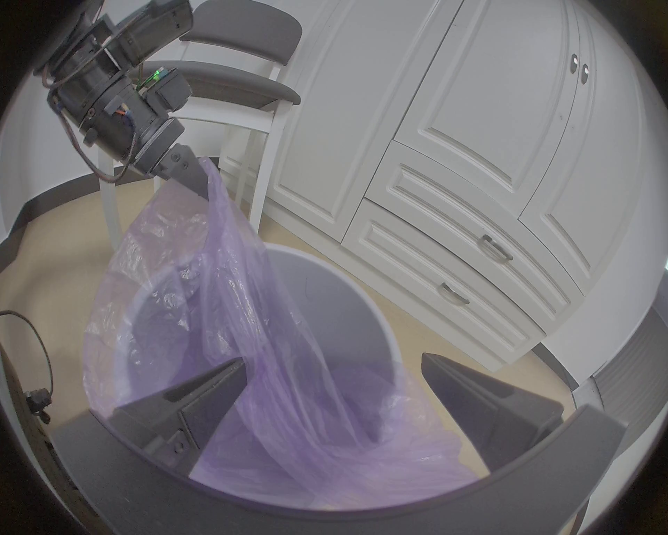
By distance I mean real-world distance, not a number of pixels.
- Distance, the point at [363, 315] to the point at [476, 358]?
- Approximately 66.9 cm.
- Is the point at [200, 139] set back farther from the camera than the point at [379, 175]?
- Yes.
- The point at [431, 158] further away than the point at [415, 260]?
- No.
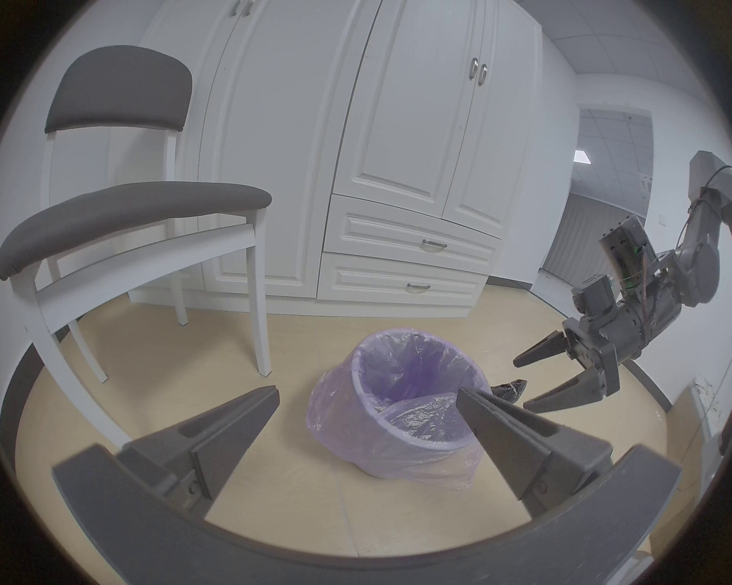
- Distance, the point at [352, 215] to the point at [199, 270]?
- Approximately 53.9 cm.
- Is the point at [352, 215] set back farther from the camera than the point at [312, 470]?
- Yes.
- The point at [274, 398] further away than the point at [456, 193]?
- No.
